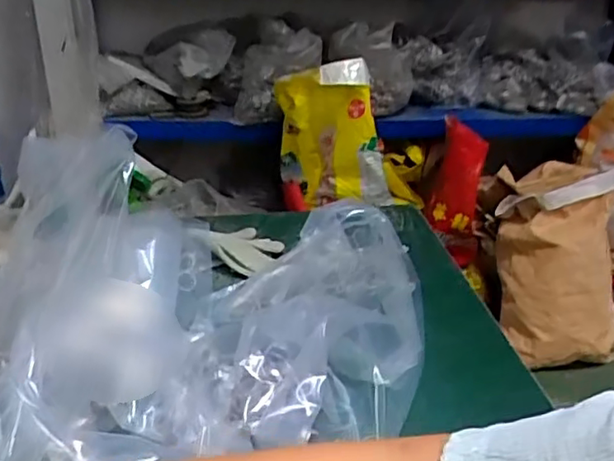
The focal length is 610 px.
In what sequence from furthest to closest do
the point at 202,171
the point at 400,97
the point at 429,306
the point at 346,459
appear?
the point at 202,171 → the point at 400,97 → the point at 429,306 → the point at 346,459

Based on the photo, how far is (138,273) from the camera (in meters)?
0.618

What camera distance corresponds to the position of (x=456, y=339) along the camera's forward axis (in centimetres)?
61.7

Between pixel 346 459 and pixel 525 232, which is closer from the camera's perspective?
pixel 346 459

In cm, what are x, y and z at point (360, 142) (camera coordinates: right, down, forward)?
(14.2, -23.5, 162.8)

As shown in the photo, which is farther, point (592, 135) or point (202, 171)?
point (202, 171)

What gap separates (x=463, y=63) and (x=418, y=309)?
144.5 cm

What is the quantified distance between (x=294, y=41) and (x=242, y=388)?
1.329m

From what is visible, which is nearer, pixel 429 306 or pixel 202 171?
pixel 429 306

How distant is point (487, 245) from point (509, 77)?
544 mm

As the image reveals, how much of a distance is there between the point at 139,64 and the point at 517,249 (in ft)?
4.350

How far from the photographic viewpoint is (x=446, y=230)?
5.649 feet

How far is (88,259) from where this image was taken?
616 mm

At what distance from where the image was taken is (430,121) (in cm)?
192.8

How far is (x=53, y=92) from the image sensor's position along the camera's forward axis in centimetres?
73.9

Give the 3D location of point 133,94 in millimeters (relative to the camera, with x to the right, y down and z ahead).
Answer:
(-579, -452, 2026)

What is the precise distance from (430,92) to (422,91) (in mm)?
25

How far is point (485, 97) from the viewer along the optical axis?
1.963 m

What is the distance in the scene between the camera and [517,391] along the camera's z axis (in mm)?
613

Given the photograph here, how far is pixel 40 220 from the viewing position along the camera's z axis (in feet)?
2.065

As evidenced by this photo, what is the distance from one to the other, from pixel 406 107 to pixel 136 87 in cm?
89.3

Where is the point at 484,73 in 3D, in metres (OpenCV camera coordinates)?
(0.553, -0.488, 1.899)

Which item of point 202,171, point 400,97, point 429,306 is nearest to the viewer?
point 429,306
